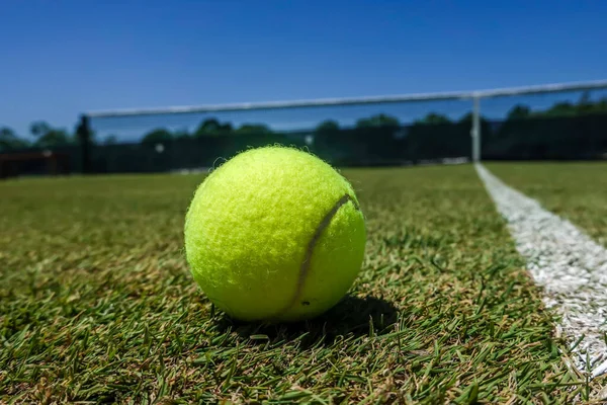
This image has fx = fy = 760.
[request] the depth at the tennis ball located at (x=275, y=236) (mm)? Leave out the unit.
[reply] 277
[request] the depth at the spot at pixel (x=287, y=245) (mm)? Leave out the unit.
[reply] 276
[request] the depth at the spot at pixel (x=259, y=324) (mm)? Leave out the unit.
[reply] 293
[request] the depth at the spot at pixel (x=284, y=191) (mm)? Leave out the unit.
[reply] 284
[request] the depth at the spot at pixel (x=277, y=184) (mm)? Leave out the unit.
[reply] 286
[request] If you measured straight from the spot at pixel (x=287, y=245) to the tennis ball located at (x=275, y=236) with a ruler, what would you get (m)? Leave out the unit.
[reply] 0.006
